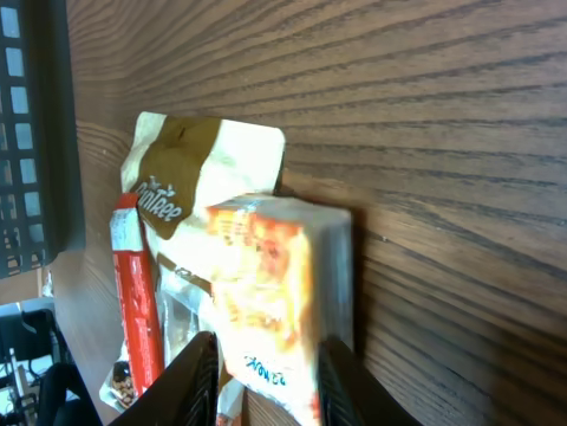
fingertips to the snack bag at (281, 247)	3.2 centimeters
